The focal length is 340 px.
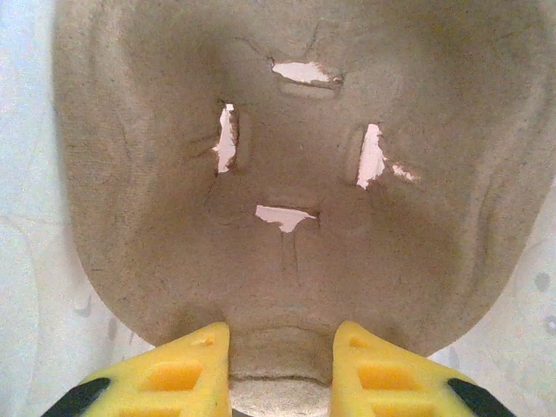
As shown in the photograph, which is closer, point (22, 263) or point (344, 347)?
point (344, 347)

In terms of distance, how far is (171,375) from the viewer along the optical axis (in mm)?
72

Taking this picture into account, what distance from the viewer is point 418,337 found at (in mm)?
89

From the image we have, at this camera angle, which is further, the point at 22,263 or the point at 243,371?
the point at 22,263

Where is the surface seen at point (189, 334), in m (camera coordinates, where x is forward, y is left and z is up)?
(0.082, 0.021, -0.030)

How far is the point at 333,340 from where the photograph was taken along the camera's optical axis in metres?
0.08

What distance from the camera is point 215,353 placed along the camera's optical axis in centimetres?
7.3

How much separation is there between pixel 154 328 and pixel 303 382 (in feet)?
0.13

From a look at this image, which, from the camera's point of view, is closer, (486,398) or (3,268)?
(486,398)

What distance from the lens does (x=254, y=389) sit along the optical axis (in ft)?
0.26

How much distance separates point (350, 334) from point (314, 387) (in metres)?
0.02

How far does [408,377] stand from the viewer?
68 millimetres

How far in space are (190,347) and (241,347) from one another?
1.3 centimetres

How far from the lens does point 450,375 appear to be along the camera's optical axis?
6.5 centimetres

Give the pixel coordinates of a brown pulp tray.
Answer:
[287, 174]

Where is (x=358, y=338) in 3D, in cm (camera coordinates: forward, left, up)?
(8.1, -1.9, -3.0)

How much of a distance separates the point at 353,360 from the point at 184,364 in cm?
3.5

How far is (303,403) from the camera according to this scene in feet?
0.27
